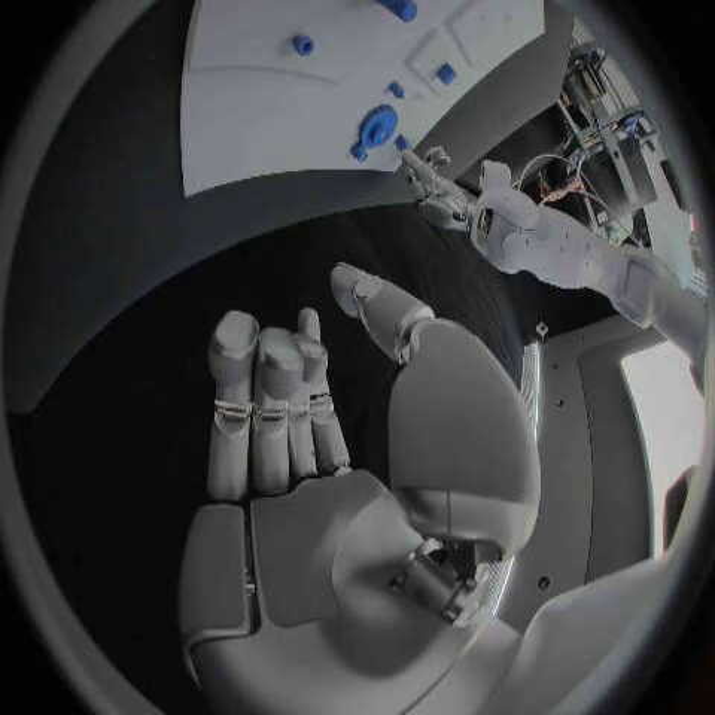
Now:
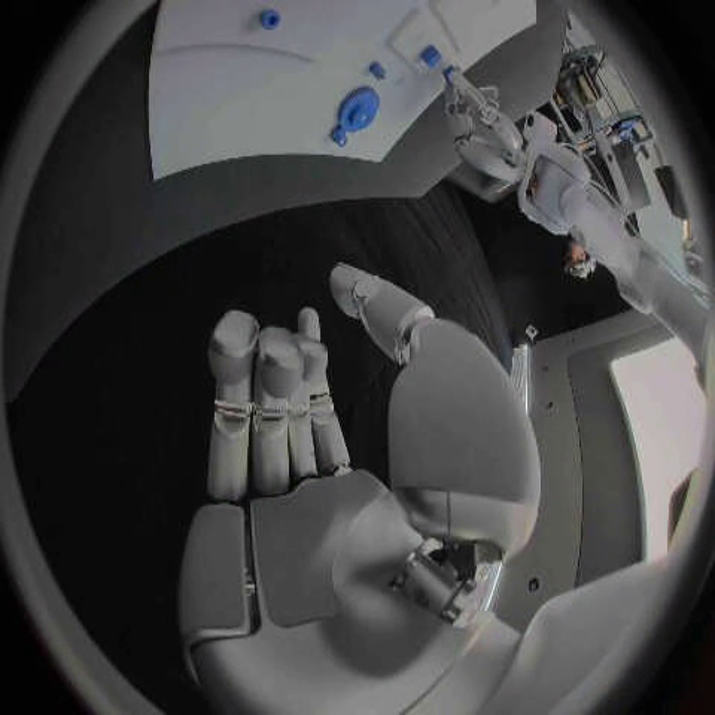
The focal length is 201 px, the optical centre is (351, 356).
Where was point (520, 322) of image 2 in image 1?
[531, 320]
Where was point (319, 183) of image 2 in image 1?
[339, 195]
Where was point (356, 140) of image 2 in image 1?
[375, 155]
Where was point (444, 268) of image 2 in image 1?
[455, 269]
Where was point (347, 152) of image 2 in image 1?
[367, 166]
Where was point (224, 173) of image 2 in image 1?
[253, 189]
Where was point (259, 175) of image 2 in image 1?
[286, 189]
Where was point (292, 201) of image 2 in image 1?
[314, 212]
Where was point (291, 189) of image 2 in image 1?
[313, 202]
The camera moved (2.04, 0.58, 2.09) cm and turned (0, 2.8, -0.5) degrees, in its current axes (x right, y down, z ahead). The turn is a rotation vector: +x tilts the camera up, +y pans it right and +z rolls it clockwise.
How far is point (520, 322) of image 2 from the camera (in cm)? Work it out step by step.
Match in image 1: (531, 320)
Lens distortion: too large to triangulate
Estimated depth ≈ 265.4 cm
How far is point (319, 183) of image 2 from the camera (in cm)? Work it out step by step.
Match in image 1: (339, 195)
Lens distortion: too large to triangulate
Estimated depth ≈ 30.6 cm
